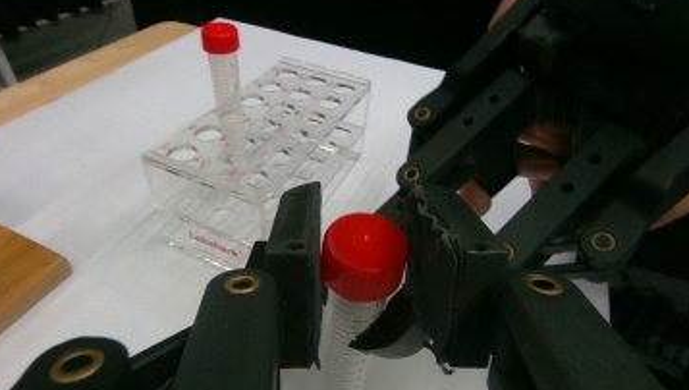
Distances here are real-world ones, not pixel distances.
(1) I want to know how far the spot at (375, 49) is from the spot at (396, 309). Write numbers in words.
Solution: one hundred two centimetres
(2) Compute the depth of the spot at (541, 107) in camera coordinates. Write numbers in words.
Solution: fourteen centimetres
(3) The spot at (174, 259) or the spot at (396, 309): which one is nearer the camera?
Solution: the spot at (396, 309)
(4) How far back from the lens is the spot at (234, 184)? Write numbers in words.
Solution: twenty-two centimetres
